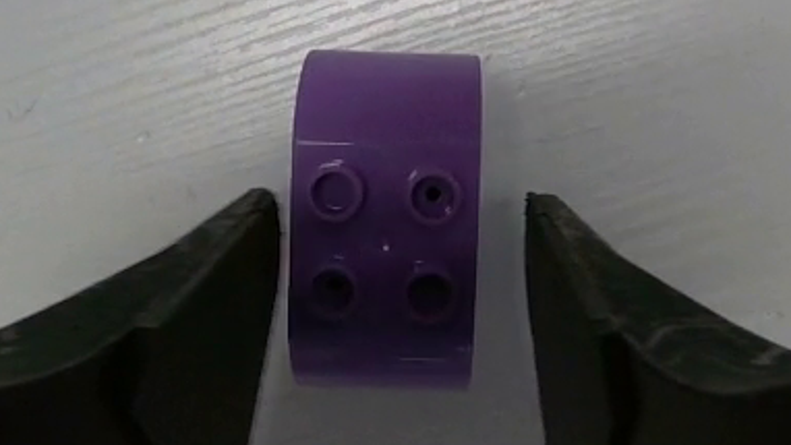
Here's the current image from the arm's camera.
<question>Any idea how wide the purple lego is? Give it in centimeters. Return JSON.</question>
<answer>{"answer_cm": 3.1}</answer>
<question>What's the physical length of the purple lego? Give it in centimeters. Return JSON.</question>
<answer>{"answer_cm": 5.8}</answer>
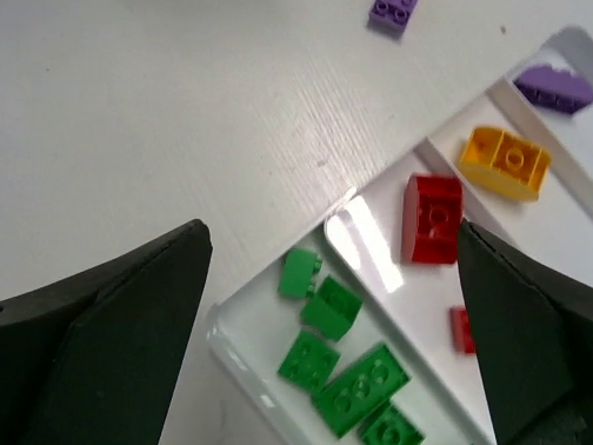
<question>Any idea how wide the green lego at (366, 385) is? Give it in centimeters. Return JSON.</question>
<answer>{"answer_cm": 3.2}</answer>
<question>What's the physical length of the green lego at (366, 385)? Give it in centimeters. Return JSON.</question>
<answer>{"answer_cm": 6.2}</answer>
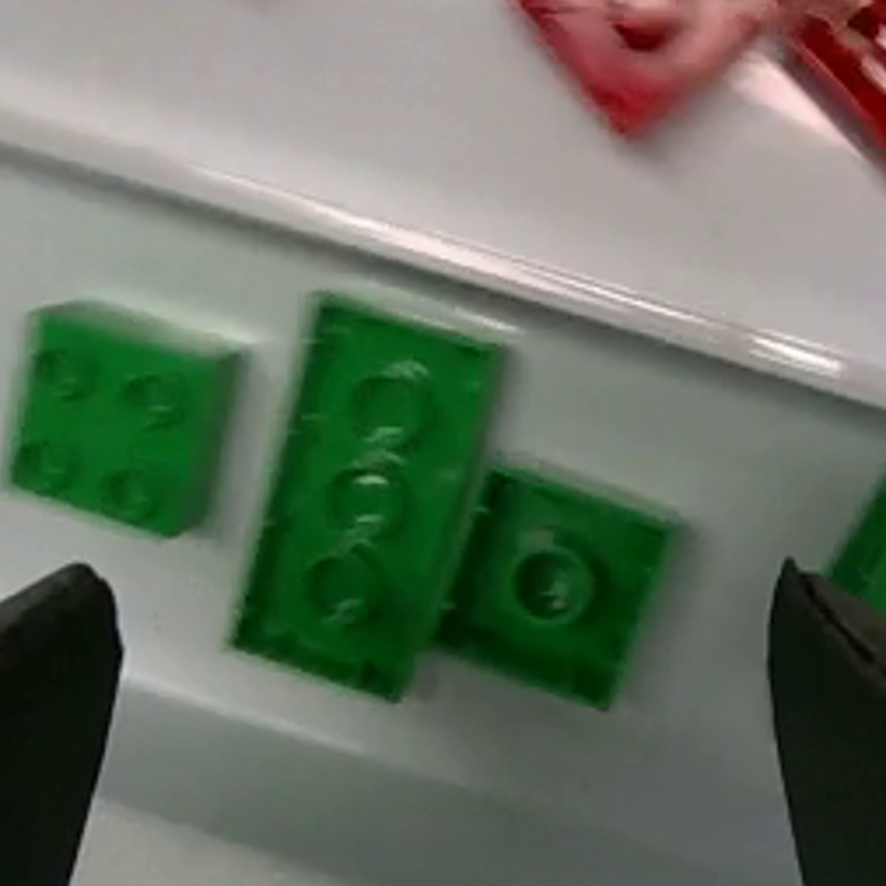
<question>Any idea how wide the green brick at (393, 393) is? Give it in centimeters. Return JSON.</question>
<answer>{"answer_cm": 3.3}</answer>
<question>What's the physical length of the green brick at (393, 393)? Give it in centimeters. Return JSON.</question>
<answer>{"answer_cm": 6.3}</answer>
